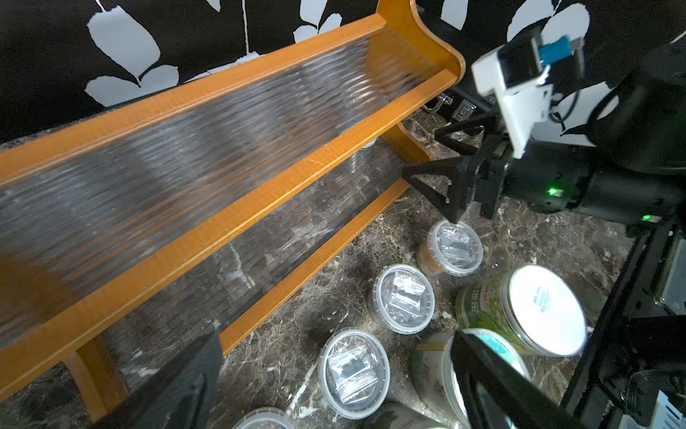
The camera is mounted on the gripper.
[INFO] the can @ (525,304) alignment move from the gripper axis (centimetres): 19 right, 11 down
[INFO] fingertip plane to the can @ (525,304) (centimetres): 12
